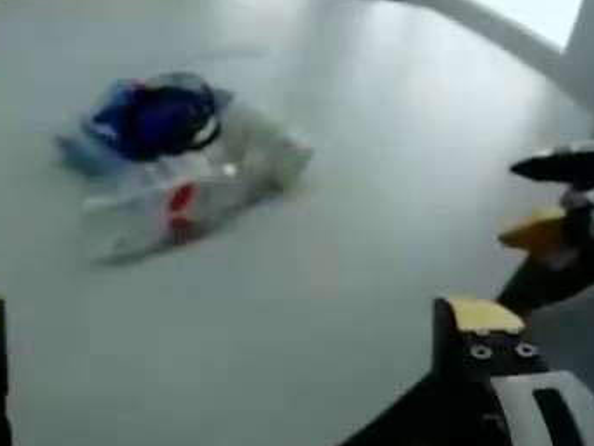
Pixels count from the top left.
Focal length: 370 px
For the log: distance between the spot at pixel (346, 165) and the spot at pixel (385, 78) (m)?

Roughly 0.365 m in a straight line.

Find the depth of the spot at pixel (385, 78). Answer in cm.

The camera is 70.6 cm from the spot at pixel (385, 78).

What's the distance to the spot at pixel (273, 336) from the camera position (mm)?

267 mm from the camera.

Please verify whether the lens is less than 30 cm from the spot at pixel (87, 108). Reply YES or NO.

NO

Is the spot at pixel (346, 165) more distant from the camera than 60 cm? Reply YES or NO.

NO

